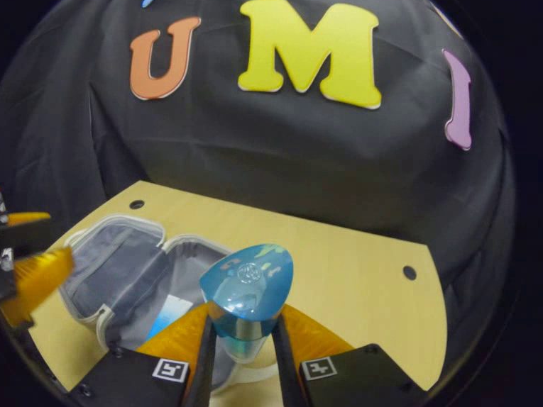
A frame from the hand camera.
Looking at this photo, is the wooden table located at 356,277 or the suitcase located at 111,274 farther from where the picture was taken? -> wooden table
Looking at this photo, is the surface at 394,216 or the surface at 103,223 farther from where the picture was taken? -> surface at 394,216
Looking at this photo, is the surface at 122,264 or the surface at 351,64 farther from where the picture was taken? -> surface at 351,64
